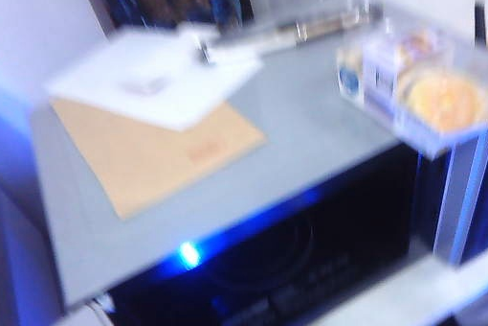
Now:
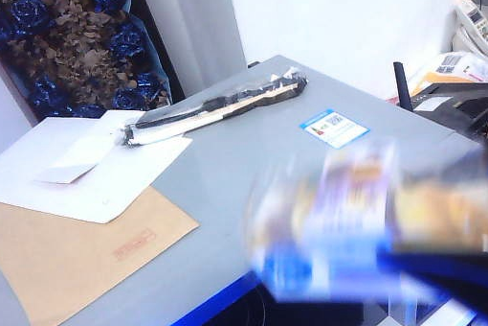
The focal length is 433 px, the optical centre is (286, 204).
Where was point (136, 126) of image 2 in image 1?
[211, 45]
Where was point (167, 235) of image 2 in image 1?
[237, 146]
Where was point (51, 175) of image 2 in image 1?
[132, 84]
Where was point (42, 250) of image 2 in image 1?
[125, 148]
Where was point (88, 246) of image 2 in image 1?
[166, 149]
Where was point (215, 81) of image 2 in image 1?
[284, 11]
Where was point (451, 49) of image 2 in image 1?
out of view
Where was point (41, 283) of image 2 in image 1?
[125, 175]
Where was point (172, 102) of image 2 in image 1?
[242, 27]
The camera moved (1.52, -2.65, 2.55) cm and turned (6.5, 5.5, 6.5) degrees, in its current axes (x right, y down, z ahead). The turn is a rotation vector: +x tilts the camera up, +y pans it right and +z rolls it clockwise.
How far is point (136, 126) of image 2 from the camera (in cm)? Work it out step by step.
Same point in image 1: (211, 45)
Lens distortion: small
Corrected for the turn = (211, 45) rotated by (-6.5, -5.5, -6.5) degrees = (156, 107)
Parallax in x = 156 − 136 = 20 px
Pixels from centre = 156 − 286 = -130 px
Depth = (focal length × move right − pixels from centre × move ahead) ÷ parallax = (433 × 1.52 − (-130) × 2.55) ÷ 20 = (658.16 − (-331.5)) ÷ 20 = 989.66 ÷ 20 = 49.5 cm
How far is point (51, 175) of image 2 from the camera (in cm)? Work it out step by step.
Same point in image 1: (132, 84)
Lens distortion: small
Corrected for the turn = (132, 84) rotated by (-6.5, -5.5, -6.5) degrees = (77, 152)
Parallax in x = 77 − 51 = 26 px
Pixels from centre = 77 − 286 = -209 px
Depth = (focal length × move right − pixels from centre × move ahead) ÷ parallax = (433 × 1.52 − (-209) × 2.55) ÷ 26 = (658.16 − (-532.95)) ÷ 26 = 1191.11 ÷ 26 = 45.8 cm
